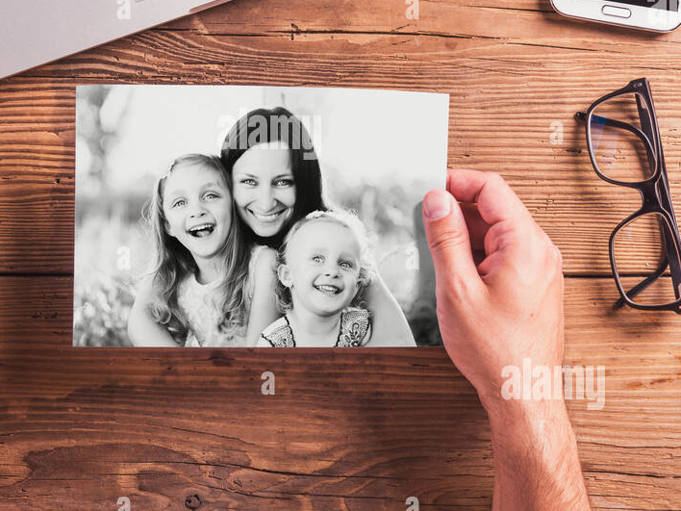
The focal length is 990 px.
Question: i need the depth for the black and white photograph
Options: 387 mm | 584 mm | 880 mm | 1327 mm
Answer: 584 mm

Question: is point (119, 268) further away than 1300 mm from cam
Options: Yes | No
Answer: No

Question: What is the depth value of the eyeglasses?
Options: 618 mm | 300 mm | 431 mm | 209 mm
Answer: 618 mm

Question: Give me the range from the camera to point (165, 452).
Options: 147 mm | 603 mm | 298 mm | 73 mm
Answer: 603 mm

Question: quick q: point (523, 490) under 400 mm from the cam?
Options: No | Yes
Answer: No

